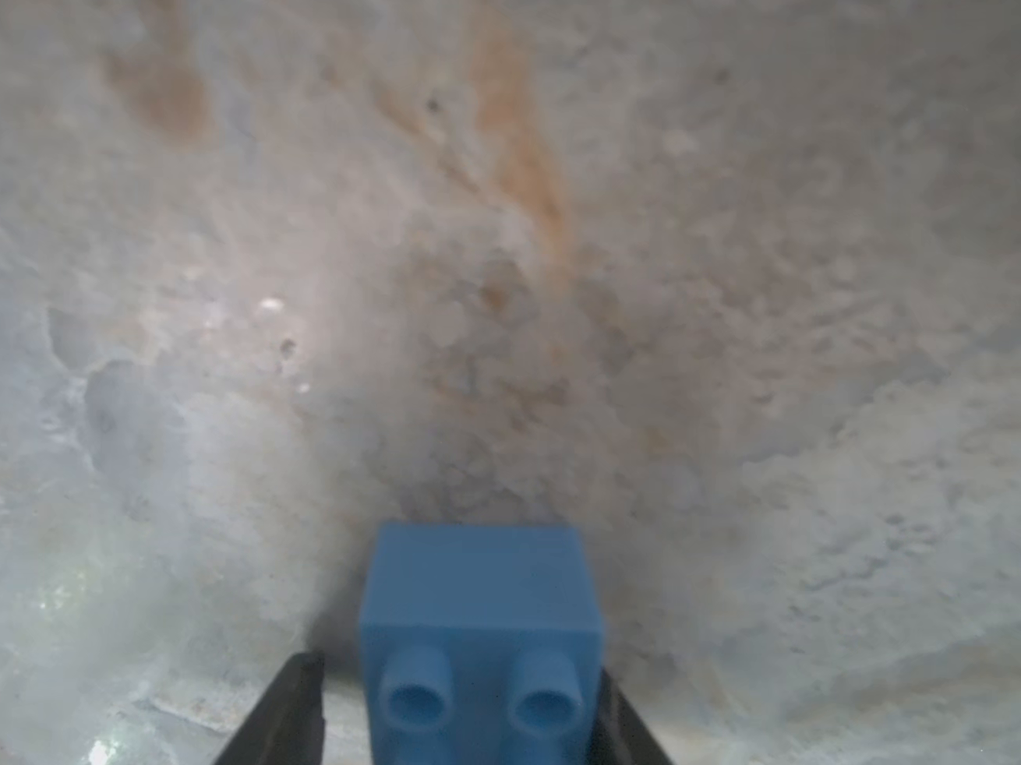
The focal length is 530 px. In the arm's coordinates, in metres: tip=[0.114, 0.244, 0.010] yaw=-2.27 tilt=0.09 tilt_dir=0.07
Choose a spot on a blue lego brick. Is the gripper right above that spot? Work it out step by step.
Blue lego brick: pixel (480, 618)
Spot straight below the gripper: (444, 672)
Gap right in the picture ≈ 0.006 m
Gap up in the picture ≈ 0.029 m
Picture right, in the arm's axes = (cos(yaw), sin(yaw)) = (cos(-2.27), sin(-2.27)) = (-0.644, -0.765)
Picture up, in the arm's axes = (-sin(yaw), cos(yaw)) = (0.765, -0.644)
Move = gap right × picture right + gap up × picture up = 0.006 × (-0.644, -0.765) + 0.029 × (0.765, -0.644) = (0.018, -0.023) m
New position = tip + move = (0.114, 0.244) + (0.018, -0.023) = (0.132, 0.221) m
Distance to move = √(0.018² + (-0.023)²) = 0.029 m
Lined up (within 0.02 m)? 0.029 ≥ 0.02, so no
